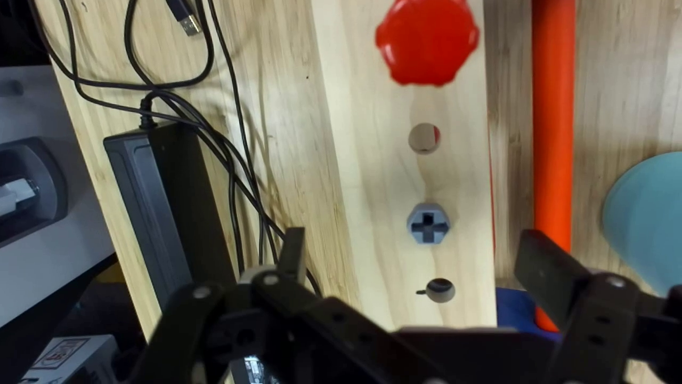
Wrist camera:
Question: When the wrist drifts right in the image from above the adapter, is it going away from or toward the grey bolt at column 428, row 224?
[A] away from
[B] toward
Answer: B

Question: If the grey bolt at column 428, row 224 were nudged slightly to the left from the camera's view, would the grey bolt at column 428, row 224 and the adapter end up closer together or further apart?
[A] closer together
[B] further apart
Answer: A

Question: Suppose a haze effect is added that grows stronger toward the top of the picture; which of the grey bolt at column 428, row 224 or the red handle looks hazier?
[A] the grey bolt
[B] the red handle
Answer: B

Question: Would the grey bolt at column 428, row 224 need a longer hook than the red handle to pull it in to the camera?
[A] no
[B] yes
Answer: B

